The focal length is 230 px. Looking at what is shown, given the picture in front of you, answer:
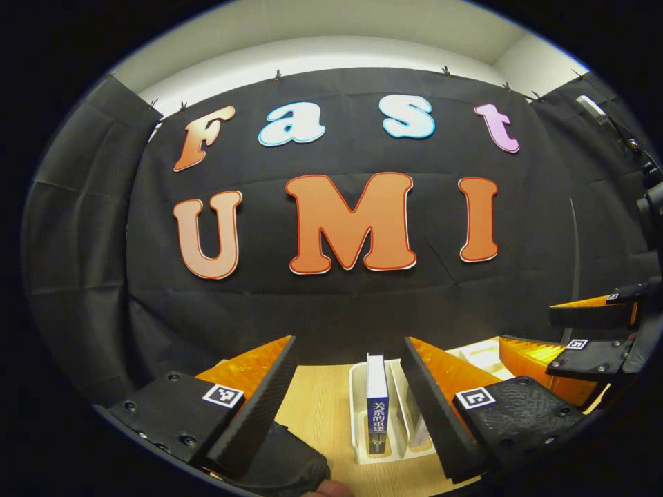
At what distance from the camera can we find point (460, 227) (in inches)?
24.00

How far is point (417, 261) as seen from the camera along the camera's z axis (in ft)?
2.10

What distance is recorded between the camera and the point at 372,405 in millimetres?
243

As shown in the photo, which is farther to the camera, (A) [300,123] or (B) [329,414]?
(A) [300,123]

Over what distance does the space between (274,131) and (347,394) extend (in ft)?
3.31

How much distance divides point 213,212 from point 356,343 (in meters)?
0.74

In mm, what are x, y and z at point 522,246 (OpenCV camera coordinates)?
(652, -15, 550)

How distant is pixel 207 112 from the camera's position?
27.29 inches

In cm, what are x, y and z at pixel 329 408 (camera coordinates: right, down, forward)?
(-1.9, 51.6, 47.0)

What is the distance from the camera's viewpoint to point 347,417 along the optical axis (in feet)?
1.39

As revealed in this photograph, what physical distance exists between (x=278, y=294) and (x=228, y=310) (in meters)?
0.24

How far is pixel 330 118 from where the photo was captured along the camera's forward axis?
2.055 feet

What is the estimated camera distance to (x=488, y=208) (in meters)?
0.58

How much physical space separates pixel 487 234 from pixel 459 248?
4.59 inches

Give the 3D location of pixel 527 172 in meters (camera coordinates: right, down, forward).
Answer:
(0.702, -0.327, 0.518)

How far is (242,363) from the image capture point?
4.00 inches

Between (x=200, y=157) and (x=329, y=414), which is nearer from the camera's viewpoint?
(x=329, y=414)

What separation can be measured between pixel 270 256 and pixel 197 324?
1.648 ft

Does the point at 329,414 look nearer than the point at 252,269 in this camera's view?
Yes

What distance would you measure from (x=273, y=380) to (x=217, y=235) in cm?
75.2

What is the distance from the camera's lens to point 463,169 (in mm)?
585
